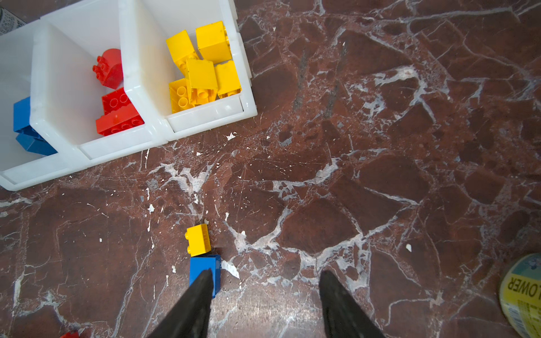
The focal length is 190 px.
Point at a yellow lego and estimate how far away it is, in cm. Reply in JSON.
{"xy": [196, 233], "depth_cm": 23.0}
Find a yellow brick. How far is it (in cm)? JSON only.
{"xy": [179, 44], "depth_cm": 26.1}
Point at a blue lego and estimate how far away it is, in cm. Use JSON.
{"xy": [203, 262], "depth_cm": 22.2}
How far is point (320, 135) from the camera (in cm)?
24.4
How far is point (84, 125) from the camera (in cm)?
25.8
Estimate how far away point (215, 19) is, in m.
0.291
